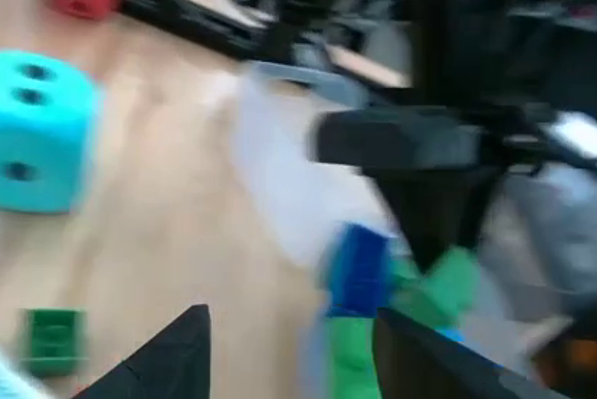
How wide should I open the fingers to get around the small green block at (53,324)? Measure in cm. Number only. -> 2.7
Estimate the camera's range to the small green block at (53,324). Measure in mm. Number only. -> 264
